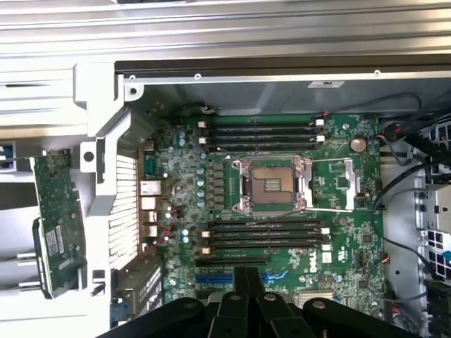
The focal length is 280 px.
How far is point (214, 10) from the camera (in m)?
0.38
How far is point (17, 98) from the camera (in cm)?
38.4
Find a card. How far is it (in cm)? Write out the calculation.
Location: (56, 218)
Edges: (49, 154), (65, 291)
Size in pixels = sqrt((65 - 49)**2 + (291 - 154)**2) = 138 px
Physical size ~ 15.7 cm
Distance from the camera = focal length * physical size / size in pixels = 280 * 15.7 / 138 = 31.9 cm
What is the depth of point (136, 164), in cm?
32.4
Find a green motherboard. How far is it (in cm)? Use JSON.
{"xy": [351, 239], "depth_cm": 35.6}
